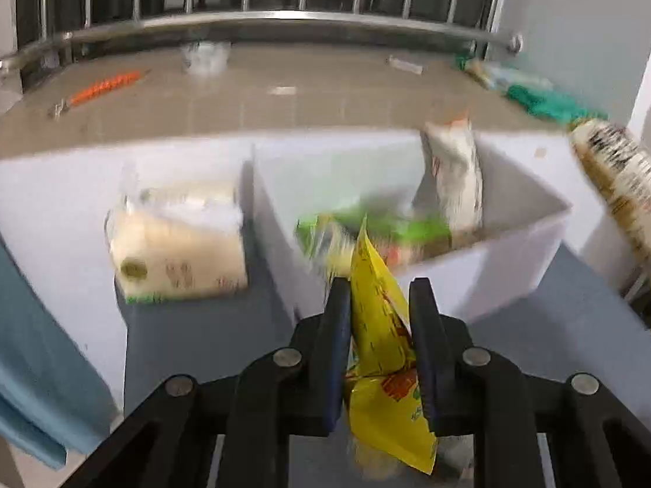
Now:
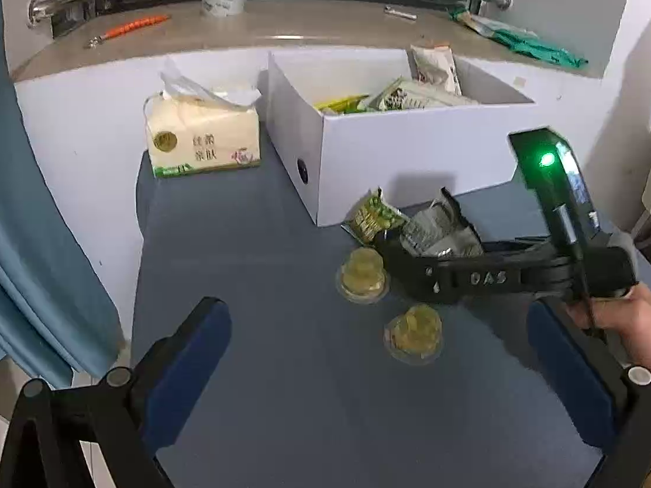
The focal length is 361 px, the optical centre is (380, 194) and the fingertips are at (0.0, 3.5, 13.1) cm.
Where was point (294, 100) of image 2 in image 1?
[282, 234]
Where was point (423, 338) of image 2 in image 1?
out of view
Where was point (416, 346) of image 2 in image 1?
out of view
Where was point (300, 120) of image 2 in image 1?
[291, 256]
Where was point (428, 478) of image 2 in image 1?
out of view
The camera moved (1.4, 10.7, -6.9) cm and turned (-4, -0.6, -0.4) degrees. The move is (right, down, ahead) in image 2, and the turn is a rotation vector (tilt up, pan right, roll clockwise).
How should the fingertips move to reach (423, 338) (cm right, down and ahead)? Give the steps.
Match in image 1: out of view, so can't triangulate
Depth by eye ~ 25.6 cm
Right of the camera ~ 3.2 cm
Down from the camera ~ 10.8 cm
Offset = (right, down, depth) - fingertips = (3.2, 10.8, 25.6) - (0.0, 3.5, 13.1) = (3.2, 7.3, 12.5) cm
Would the fingertips close on that exact spot? no
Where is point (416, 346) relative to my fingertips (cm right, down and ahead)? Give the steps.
Match in image 1: out of view, so can't triangulate
Depth by eye ~ 25.4 cm
Right of the camera ~ 2.6 cm
Down from the camera ~ 11.4 cm
Offset = (right, down, depth) - fingertips = (2.6, 11.4, 25.4) - (0.0, 3.5, 13.1) = (2.6, 7.9, 12.3) cm
Would the fingertips close on that exact spot? no
